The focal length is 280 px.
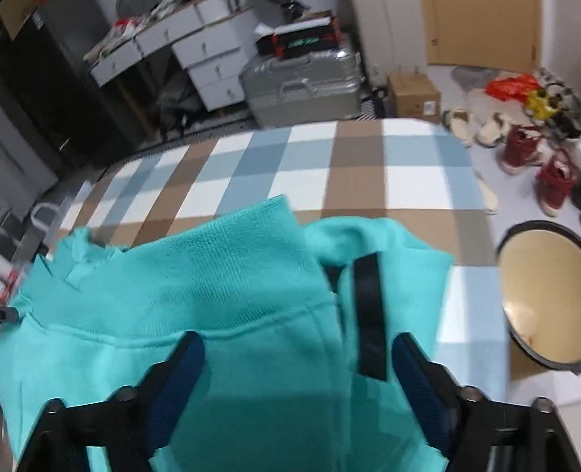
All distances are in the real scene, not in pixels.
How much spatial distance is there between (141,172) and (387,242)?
17.19 inches

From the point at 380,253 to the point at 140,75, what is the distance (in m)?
2.027

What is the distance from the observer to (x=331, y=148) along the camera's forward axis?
32.0 cm

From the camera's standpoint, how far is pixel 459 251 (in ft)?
0.652

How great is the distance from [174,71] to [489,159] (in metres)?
1.696

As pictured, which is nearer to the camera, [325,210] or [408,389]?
[408,389]

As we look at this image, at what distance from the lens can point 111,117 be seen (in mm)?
1415

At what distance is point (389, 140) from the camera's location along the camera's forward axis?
0.995ft

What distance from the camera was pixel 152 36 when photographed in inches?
39.89

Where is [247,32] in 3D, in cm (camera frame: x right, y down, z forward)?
(-21.1, -98.8, 109.5)

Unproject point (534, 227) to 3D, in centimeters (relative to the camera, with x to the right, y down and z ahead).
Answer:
(39.0, -2.4, 32.8)

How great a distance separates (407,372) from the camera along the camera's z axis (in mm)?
86

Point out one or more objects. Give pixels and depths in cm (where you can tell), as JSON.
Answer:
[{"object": "checked table", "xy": [314, 170], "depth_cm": 30.4}, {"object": "round tan basin", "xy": [552, 294]}, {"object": "silver suitcase", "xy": [305, 83], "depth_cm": 96.0}]

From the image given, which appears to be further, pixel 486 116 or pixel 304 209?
pixel 486 116

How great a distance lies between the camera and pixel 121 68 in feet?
3.703

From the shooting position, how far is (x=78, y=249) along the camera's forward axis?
31.0 cm

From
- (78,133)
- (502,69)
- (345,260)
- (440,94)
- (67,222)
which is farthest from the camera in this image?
(78,133)

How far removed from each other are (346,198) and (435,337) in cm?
15.8
